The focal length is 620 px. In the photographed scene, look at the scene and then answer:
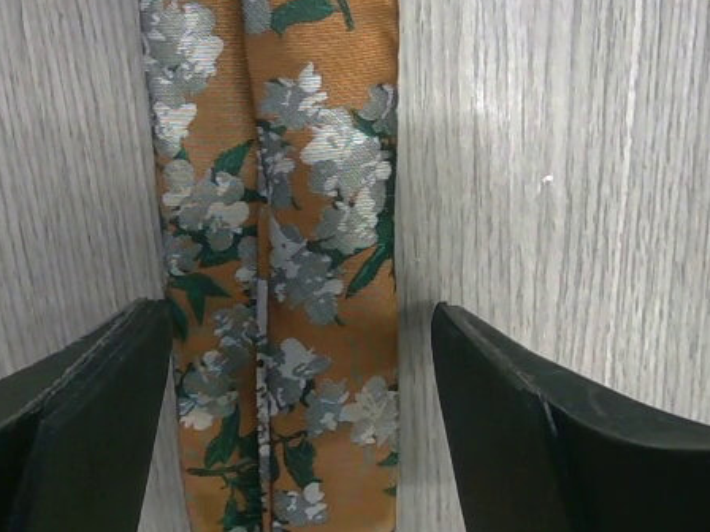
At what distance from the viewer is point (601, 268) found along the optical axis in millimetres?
157

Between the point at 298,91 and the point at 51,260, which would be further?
the point at 51,260

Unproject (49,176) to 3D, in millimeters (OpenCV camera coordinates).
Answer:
(-72, -21, 141)

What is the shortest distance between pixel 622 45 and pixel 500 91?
29 millimetres

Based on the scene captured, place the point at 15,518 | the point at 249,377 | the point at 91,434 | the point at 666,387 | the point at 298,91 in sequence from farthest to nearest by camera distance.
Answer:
the point at 666,387 > the point at 249,377 > the point at 298,91 > the point at 91,434 > the point at 15,518

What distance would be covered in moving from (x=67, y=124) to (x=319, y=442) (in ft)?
0.30

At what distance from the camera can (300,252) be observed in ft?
0.41

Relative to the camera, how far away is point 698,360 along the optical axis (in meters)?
0.17

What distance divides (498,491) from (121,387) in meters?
0.07

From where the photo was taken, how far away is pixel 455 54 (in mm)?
139

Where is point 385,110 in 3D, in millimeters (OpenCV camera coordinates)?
(6, -30, 119)

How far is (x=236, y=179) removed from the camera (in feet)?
0.41

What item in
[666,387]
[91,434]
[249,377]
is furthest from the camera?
[666,387]

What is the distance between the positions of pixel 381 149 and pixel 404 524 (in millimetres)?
110

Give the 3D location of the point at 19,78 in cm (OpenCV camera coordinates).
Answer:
(-7.6, -4.3, 13.4)

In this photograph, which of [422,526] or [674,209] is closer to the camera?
[674,209]

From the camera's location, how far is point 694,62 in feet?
0.47

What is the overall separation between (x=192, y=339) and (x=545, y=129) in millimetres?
93

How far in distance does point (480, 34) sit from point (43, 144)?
103 millimetres

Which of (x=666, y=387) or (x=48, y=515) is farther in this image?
(x=666, y=387)

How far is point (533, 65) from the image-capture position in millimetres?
141

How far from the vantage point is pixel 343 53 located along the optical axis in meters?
0.11

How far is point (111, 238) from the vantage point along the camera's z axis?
147mm
